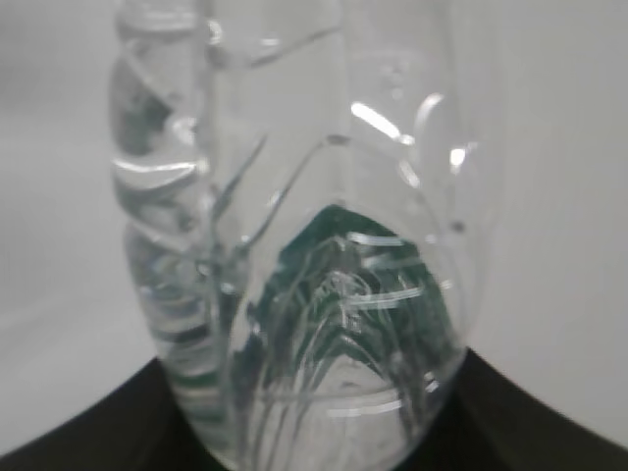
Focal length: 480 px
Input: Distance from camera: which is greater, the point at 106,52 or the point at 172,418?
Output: point at 106,52
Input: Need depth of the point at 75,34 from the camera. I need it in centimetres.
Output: 22.6
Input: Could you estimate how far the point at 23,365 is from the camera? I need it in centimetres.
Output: 22.0
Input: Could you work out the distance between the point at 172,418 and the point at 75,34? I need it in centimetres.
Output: 21.2
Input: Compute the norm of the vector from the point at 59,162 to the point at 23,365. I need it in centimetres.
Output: 9.4
